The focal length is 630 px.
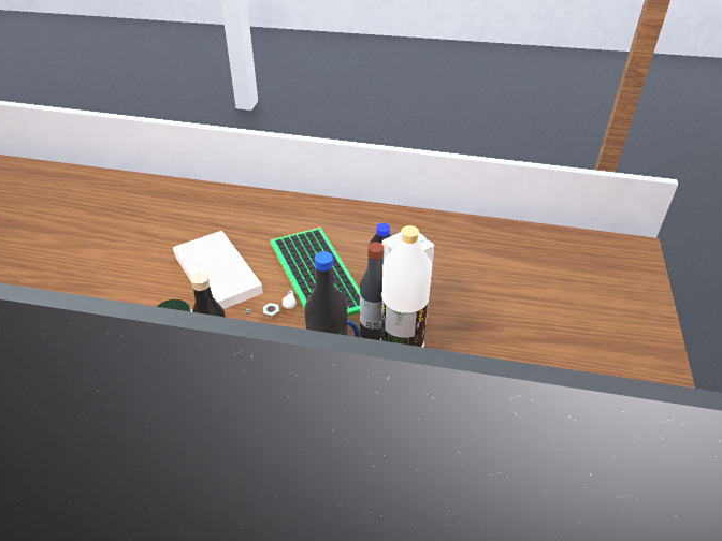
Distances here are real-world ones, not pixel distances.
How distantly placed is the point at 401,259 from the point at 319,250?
438 millimetres

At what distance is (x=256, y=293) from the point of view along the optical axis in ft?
4.585

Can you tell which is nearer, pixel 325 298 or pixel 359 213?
pixel 325 298

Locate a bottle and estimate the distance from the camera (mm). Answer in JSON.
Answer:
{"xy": [405, 291], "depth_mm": 1113}

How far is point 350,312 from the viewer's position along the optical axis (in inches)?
53.23

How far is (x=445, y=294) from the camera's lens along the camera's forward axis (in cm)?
140.9

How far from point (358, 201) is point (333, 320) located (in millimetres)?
645

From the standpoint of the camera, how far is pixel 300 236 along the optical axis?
1.534m

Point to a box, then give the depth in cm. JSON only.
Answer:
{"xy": [219, 267], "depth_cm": 143.0}

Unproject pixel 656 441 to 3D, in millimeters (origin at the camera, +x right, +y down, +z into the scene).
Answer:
(263, 152, 550)

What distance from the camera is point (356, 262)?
149.0 centimetres

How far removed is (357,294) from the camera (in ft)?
4.540

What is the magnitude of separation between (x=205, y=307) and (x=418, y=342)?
40.5cm

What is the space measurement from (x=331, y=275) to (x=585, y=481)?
0.557 metres

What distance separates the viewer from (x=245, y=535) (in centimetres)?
84.3

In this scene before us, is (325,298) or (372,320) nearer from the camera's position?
(325,298)

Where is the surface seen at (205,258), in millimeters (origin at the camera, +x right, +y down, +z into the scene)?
(-356, -28, 1455)

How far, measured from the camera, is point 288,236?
1.539 metres

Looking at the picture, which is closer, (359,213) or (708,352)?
(359,213)
